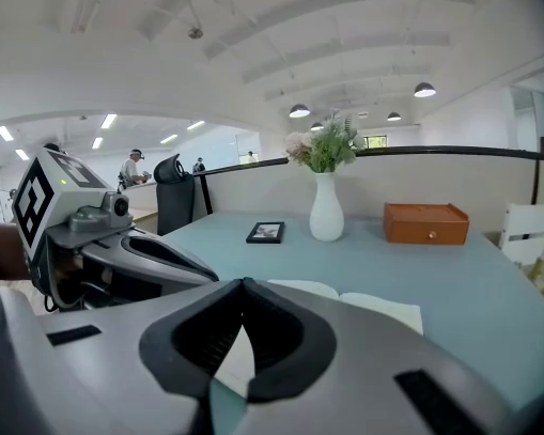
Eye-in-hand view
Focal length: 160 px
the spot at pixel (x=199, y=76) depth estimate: 235.6 cm
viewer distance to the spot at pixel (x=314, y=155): 40.2 cm
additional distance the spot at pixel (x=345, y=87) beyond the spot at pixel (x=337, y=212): 357.6 cm
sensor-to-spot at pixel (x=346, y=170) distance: 60.6 cm
